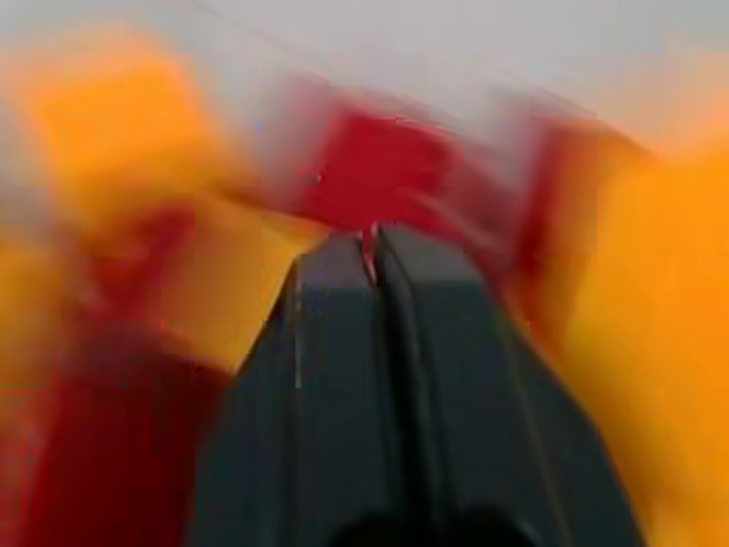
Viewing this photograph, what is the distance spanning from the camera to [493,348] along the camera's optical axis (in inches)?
2.68

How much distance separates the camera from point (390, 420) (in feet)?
0.210

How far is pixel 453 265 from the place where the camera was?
0.078 meters

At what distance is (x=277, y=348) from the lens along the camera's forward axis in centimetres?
6.9

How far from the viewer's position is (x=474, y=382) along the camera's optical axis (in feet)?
0.213

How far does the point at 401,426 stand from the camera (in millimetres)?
65

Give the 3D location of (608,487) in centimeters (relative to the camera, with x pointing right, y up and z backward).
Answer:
(1.8, -1.5, -6.2)

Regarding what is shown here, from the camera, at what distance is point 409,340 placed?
69 millimetres

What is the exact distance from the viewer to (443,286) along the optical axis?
74 mm

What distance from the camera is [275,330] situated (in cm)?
7.2
